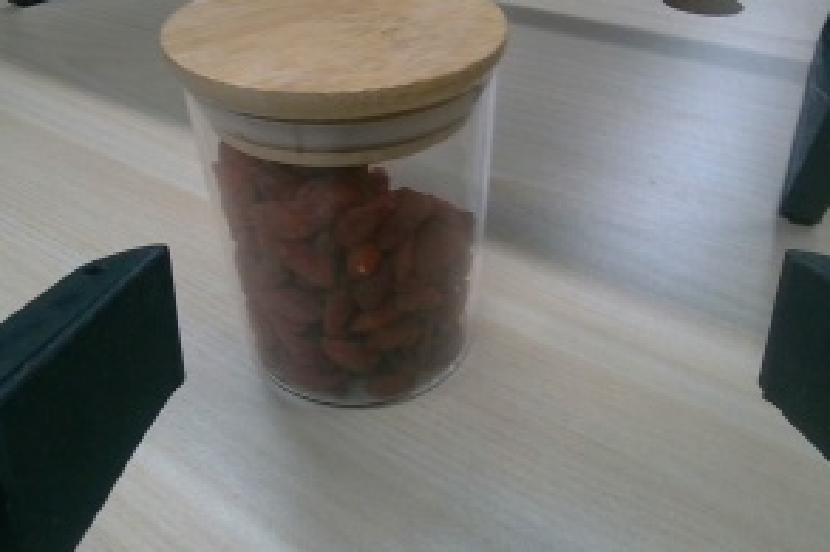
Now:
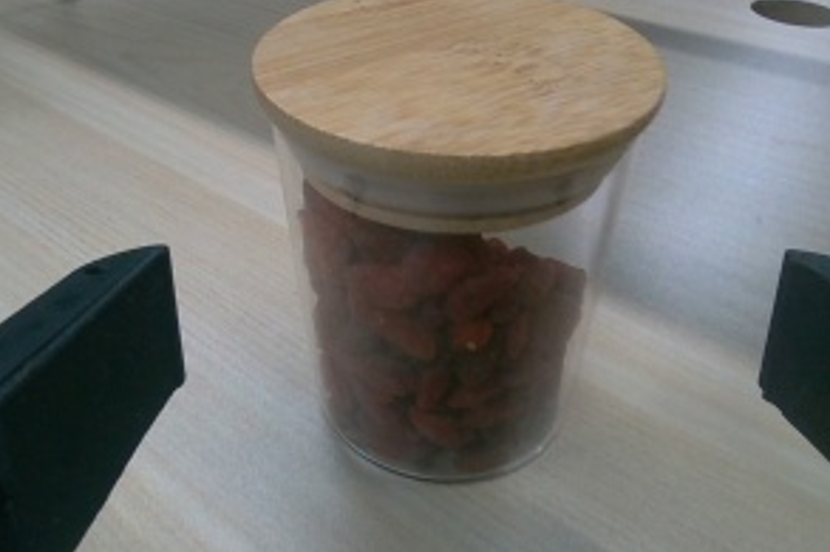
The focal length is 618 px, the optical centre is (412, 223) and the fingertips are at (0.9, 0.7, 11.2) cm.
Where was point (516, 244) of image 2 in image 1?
[400, 185]
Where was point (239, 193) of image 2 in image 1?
[179, 178]
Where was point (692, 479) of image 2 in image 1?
[578, 394]
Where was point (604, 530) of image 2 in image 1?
[500, 438]
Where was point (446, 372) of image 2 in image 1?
[346, 298]
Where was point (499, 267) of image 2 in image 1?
[379, 197]
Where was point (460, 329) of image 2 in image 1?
[351, 255]
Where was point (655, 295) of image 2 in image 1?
[558, 249]
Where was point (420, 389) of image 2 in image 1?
[326, 315]
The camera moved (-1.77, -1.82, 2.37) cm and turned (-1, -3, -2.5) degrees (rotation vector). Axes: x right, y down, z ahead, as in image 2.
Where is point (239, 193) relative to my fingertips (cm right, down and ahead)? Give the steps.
In image 1: (179, 178)
Lens distortion: small
Without the rotation = (179, 178) rotated by (1, 3, 2.5) degrees = (217, 159)
Disparity in y = 159 - 193 = -34 px
Pixels from centre = 159 - 223 = -64 px
Depth = (focal length * move down - pixels from centre * move ahead) / disparity = (618 * (-1.82) - (-64) * 2.37) / (-34) = (-1124.76 - (-151.68)) / (-34) = -973.08 / (-34) = 28.6 cm
Right of the camera = (x - centre x) * depth / focal length = (239 - 412) * 28.6 / 618 = -8.0 cm
Down from the camera = (y - centre y) * depth / focal length = (193 - 223) * 28.6 / 618 = -1.4 cm
Offset = (right, down, depth) - fingertips = (-8.0, -1.4, 28.6) - (0.9, 0.7, 11.2) = (-8.9, -2.1, 17.4) cm
Between the fingers? no
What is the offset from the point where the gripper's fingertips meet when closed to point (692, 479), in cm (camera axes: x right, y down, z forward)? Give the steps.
In image 1: (578, 394)
Lens distortion: small
Without the rotation = (578, 394) rotated by (1, 3, 2.5) degrees = (605, 393)
Disparity in x = 605 - 692 = -87 px
Pixels from centre = 605 - 412 = 193 px
Depth = (focal length * move right - pixels from centre * move ahead) / disparity = (618 * (-1.77) - 193 * 2.37) / (-87) = (-1093.86 - 457.41) / (-87) = -1551.27 / (-87) = 17.8 cm
Right of the camera = (x - centre x) * depth / focal length = (692 - 412) * 17.8 / 618 = 8.1 cm
Down from the camera = (y - centre y) * depth / focal length = (479 - 223) * 17.8 / 618 = 7.4 cm
Offset = (right, down, depth) - fingertips = (8.1, 7.4, 17.8) - (0.9, 0.7, 11.2) = (7.2, 6.7, 6.6) cm
Between the fingers? no
